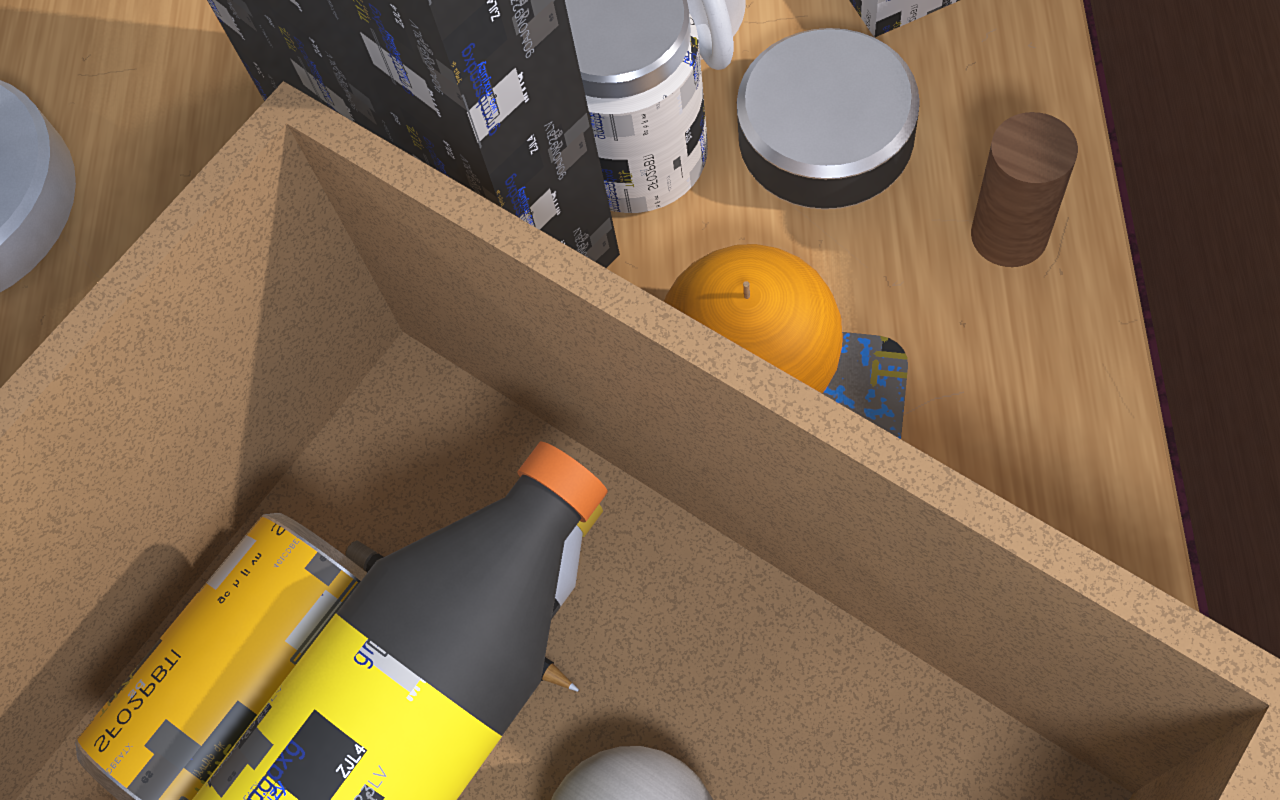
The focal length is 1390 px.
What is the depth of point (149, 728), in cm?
47.4
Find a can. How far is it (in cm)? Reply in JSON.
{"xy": [217, 664], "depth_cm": 48.1}
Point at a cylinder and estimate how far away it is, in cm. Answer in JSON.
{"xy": [1023, 188], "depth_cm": 58.1}
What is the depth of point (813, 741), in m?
0.56
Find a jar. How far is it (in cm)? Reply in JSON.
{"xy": [642, 97], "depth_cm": 59.0}
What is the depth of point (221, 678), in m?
0.48
